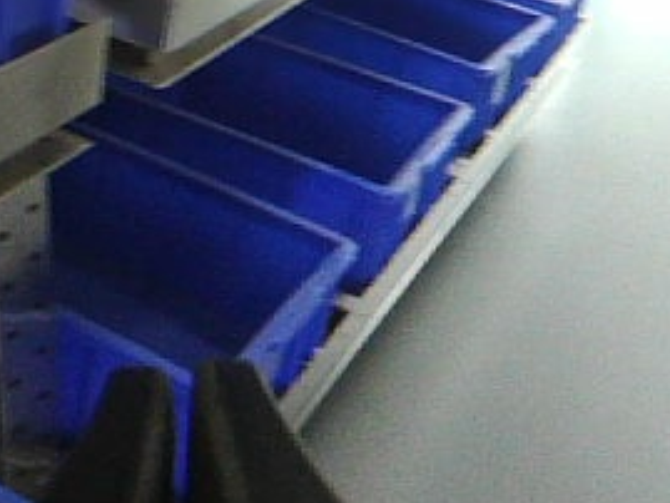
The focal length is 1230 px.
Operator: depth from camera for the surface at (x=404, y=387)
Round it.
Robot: 1.9 meters.
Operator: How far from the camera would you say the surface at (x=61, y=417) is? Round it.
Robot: 1.2 meters.
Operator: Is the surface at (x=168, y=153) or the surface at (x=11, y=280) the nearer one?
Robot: The surface at (x=11, y=280).
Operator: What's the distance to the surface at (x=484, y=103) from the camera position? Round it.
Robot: 2.0 meters.
